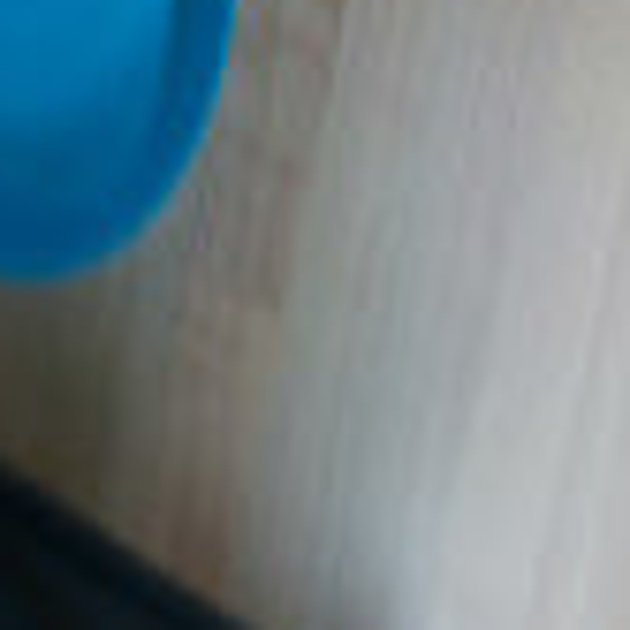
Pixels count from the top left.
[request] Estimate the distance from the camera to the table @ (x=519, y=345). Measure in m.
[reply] 0.301 meters.
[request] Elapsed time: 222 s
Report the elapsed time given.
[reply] 222 seconds
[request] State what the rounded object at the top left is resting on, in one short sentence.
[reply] The blue object is on a wood-grain surface.
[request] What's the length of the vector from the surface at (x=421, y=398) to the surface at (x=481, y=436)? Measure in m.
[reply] 0.022 meters.
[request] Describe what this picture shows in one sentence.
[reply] A blurry close-up of a pale wood-grain surface with part of a rounded blue object at the top left and a dark shape in the bottom left corner.
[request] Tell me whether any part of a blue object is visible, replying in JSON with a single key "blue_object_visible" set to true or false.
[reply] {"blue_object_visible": true}
